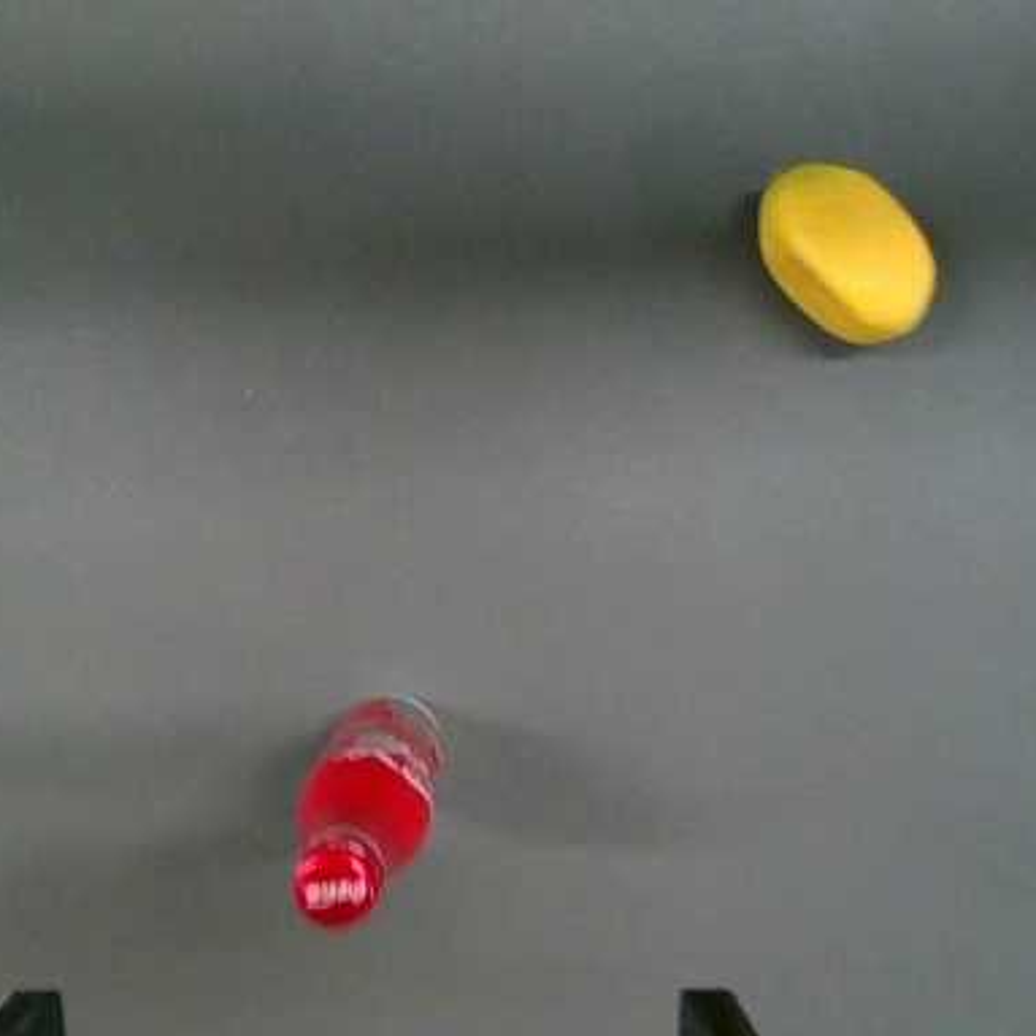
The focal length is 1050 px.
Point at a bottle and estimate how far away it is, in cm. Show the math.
Position in the image: (363, 818)
Edge pixels: (305, 791), (425, 832)
Size in pixels = sqrt((425 - 305)^2 + (832 - 791)^2) = 127 px
Physical size ≈ 4.6 cm
Distance from the camera = focal length * physical size / size in pixels = 1050 * 4.6 / 127 = 38.0 cm
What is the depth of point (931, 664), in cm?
48.7
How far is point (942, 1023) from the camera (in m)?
0.513
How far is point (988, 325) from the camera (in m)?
0.463
